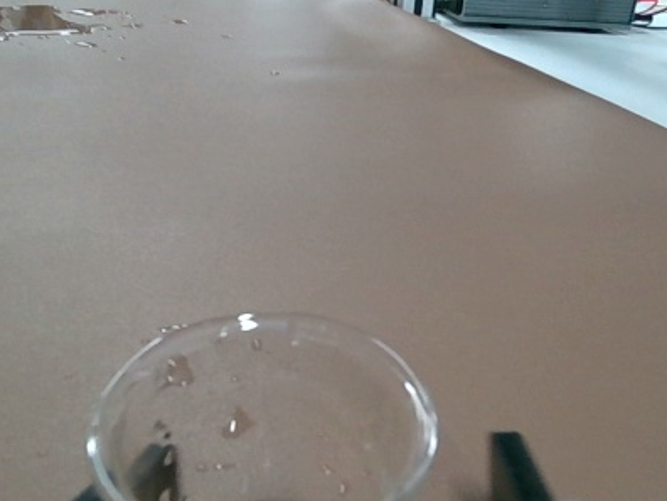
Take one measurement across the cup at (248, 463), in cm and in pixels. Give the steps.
Actual size ≈ 8.3 cm
Edge pixels: (91, 463), (430, 463)
Size in pixels = 430 - 91 = 339 px
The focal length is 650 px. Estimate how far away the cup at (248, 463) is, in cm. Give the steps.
Distance from the camera = focal length * actual size / size in pixels = 650 * 8.3 / 339 = 15.9 cm
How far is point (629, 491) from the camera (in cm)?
16.5
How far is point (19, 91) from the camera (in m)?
0.411
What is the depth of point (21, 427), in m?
0.168
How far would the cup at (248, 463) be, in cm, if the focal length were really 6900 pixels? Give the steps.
Distance from the camera = focal length * actual size / size in pixels = 6900 * 8.3 / 339 = 168.9 cm
